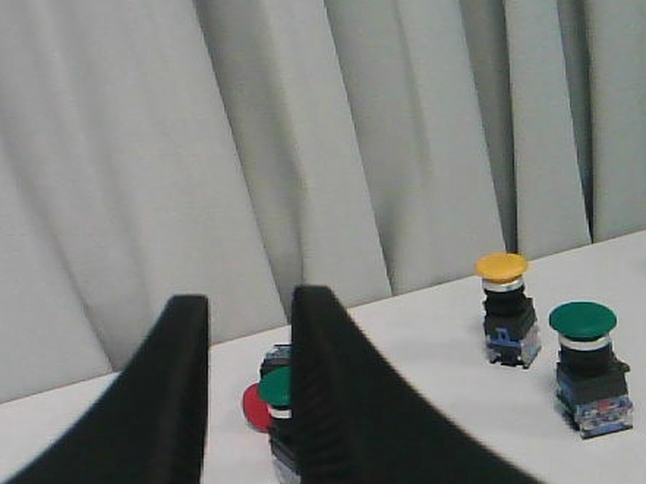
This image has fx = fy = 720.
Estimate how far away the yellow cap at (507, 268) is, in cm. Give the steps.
True size ≈ 3.5 cm
Opposite edges: (476, 268), (526, 268)
Size in the image = 526 - 476 = 50 px
Distance from the camera = focal length × true size / size in the image = 720 × 3.5 / 50 = 50.4 cm
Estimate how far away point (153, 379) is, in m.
0.086
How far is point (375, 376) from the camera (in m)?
0.087
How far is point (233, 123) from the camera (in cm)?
65.2
